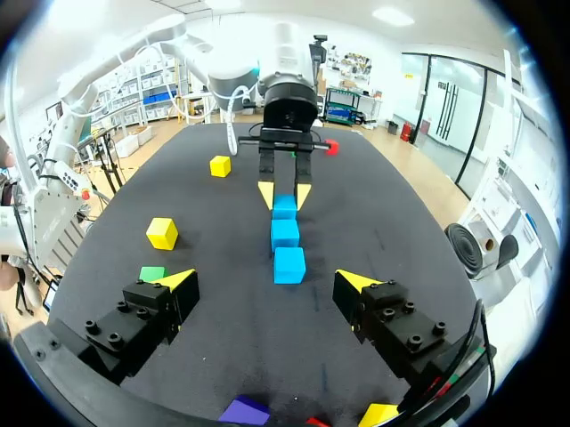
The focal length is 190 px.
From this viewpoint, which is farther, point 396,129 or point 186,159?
point 396,129

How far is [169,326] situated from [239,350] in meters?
0.109

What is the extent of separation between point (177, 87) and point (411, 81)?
17.558 ft

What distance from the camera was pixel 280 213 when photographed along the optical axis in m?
0.247

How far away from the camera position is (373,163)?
445 mm

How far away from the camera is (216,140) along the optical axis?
0.498m

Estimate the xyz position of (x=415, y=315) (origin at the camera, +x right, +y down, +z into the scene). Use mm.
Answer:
(54, 41, 46)

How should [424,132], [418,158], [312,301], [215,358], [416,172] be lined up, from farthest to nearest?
[424,132] → [418,158] → [416,172] → [312,301] → [215,358]

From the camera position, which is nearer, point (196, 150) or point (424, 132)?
point (196, 150)

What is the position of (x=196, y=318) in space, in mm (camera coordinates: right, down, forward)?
(-77, 113, 156)

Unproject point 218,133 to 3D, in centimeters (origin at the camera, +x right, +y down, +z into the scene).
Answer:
(-16.8, -22.8, 54.2)

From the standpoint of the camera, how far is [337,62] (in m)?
3.151

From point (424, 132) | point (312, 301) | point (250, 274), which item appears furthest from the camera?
point (424, 132)

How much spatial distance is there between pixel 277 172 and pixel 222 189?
0.386ft

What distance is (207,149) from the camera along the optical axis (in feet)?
1.492

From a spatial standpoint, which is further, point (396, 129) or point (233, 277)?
point (396, 129)

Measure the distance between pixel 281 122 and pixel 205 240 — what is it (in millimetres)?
183

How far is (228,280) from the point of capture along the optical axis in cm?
19.4

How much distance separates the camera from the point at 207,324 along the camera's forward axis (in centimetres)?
15.2

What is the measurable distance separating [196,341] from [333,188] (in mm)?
325

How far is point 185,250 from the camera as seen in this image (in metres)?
0.219

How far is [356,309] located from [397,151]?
140.34 inches

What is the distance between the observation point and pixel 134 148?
2.279m
